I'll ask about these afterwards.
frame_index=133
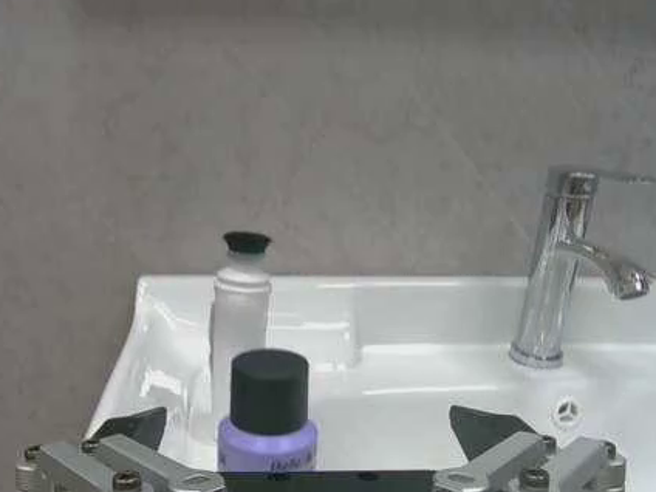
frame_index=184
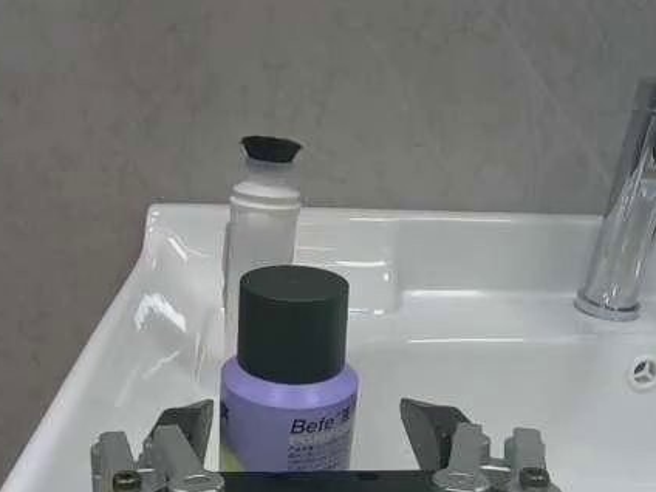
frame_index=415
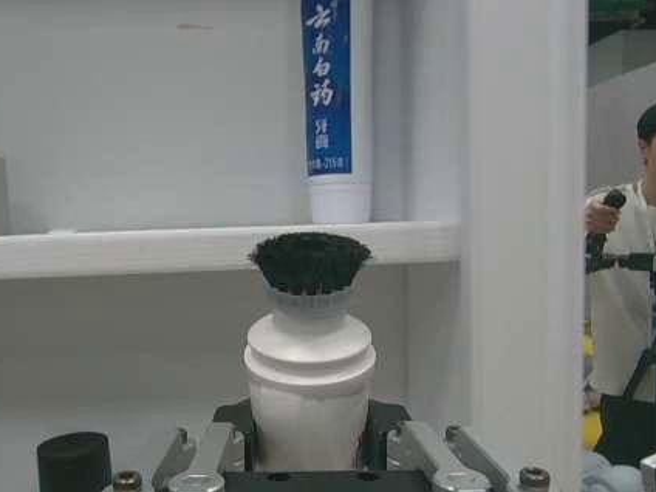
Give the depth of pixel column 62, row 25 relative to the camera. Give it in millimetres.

approx. 298 millimetres

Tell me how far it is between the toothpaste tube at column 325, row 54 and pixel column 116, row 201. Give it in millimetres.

approx. 129 millimetres

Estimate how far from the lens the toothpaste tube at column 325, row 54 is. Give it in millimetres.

approx. 297 millimetres

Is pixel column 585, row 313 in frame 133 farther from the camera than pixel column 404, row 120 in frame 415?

yes

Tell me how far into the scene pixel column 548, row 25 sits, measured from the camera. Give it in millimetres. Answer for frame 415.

approx. 234 millimetres

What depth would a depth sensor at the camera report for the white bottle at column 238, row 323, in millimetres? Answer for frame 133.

approx. 392 millimetres

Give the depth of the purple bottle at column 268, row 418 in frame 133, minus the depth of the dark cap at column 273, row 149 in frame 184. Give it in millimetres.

-74 millimetres

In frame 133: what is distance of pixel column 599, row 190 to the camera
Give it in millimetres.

approx. 651 millimetres

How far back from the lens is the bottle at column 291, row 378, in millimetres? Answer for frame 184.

approx. 175 millimetres

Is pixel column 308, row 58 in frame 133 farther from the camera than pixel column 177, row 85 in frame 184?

yes

